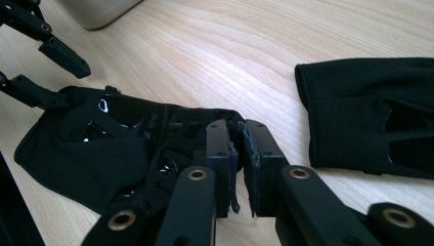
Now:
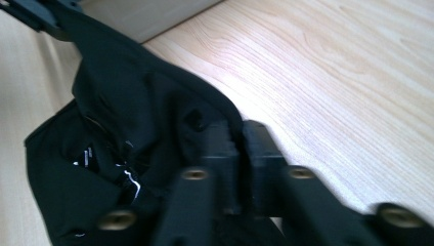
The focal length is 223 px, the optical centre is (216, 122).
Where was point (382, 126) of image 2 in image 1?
[371, 31]
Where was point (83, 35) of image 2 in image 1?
moved
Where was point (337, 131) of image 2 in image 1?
[334, 42]
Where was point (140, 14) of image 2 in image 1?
out of view
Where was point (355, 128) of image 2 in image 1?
[349, 37]
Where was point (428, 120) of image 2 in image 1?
[407, 19]
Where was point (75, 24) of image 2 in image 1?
moved
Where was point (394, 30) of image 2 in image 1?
out of view
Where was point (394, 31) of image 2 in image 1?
out of view
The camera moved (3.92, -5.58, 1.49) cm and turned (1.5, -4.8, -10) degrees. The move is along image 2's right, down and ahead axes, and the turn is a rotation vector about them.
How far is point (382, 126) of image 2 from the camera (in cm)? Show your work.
In image 1: (371, 31)
Lens distortion: small
Without the rotation = (371, 31) rotated by (-1.5, 4.8, 10) degrees = (413, 63)
Disparity in y = 63 - 126 = -63 px
Pixels from centre = 63 - 122 = -59 px
Depth = (focal length * move down - pixels from centre * move ahead) / disparity = (223 * (-5.58) - (-59) * 1.49) / (-63) = (-1244.34 - (-87.91)) / (-63) = -1156.43 / (-63) = 18.4 cm
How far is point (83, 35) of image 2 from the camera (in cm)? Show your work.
In image 1: it moved, so can't triangulate
Depth by eye ~ 13.3 cm
